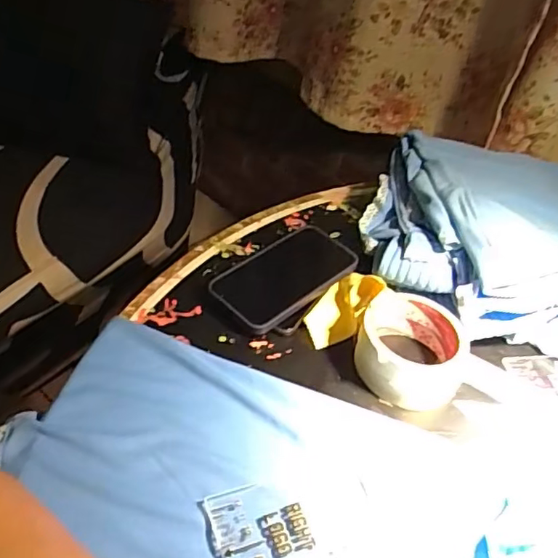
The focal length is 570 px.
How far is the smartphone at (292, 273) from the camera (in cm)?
55.8
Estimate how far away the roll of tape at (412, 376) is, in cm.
50.0
